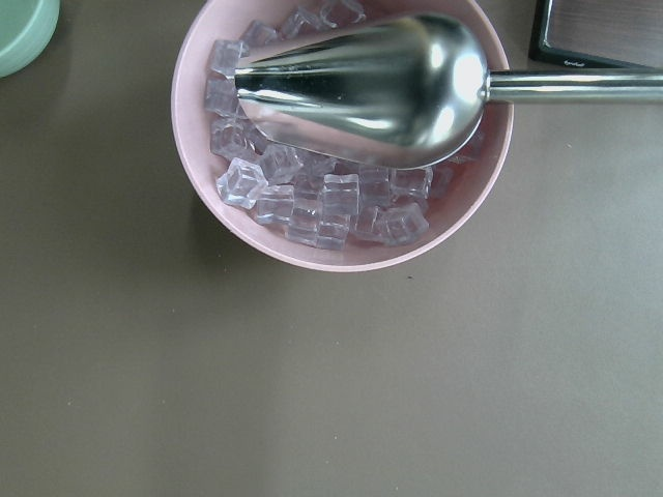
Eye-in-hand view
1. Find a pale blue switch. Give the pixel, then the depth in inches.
Not in view
2. Find a metal scoop. Give the pixel, then the depth in inches.
(x=342, y=135), 11 inches
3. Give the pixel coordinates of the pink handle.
Pink handle not visible
